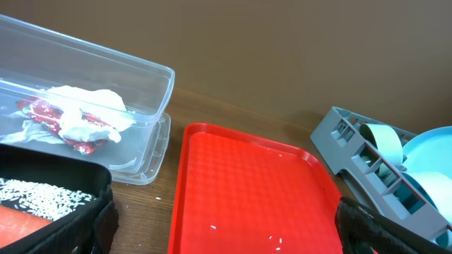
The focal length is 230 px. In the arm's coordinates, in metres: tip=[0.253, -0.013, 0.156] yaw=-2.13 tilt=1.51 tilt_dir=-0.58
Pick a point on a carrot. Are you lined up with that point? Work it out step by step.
Carrot: pixel (19, 223)
Going straight down, the gripper lands: below the picture
Error right in the picture ≈ -0.132 m
Error up in the picture ≈ 0.058 m
Picture right, in the arm's axes = (cos(yaw), sin(yaw)) = (cos(-2.13), sin(-2.13)) = (-0.531, -0.848)
Picture up, in the arm's axes = (-sin(yaw), cos(yaw)) = (0.848, -0.531)
Move = error right × picture right + error up × picture up = -0.132 × (-0.531, -0.848) + 0.058 × (0.848, -0.531) = (0.119, 0.081) m
Target = tip + move = (0.253, -0.013) + (0.119, 0.081) = (0.372, 0.068) m
Length of the move = √(0.119² + 0.081²) = 0.144 m
Lined up (within 0.02 m)? 0.144 ≥ 0.02, so no
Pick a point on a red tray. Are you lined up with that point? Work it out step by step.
Red tray: pixel (258, 194)
Going straight down, the gripper lands: below the picture
Error right in the picture ≈ 0.114 m
Error up in the picture ≈ 0.195 m
Picture right, in the arm's axes = (cos(yaw), sin(yaw)) = (cos(-2.13), sin(-2.13)) = (-0.531, -0.848)
Picture up, in the arm's axes = (-sin(yaw), cos(yaw)) = (0.848, -0.531)
Move = error right × picture right + error up × picture up = 0.114 × (-0.531, -0.848) + 0.195 × (0.848, -0.531) = (0.105, -0.200) m
Target = tip + move = (0.253, -0.013) + (0.105, -0.200) = (0.358, -0.213) m
Length of the move = √(0.105² + (-0.200)²) = 0.226 m
Lined up (within 0.02 m)? 0.226 ≥ 0.02, so no
